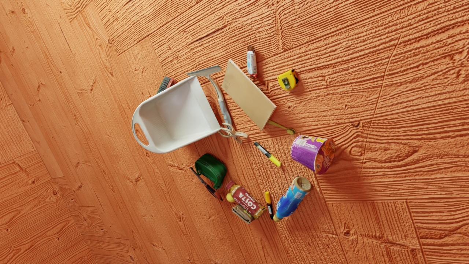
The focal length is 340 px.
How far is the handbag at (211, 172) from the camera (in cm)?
135.2
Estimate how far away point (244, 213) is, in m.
1.280
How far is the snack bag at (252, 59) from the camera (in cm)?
105.3
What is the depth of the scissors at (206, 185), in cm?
135.4
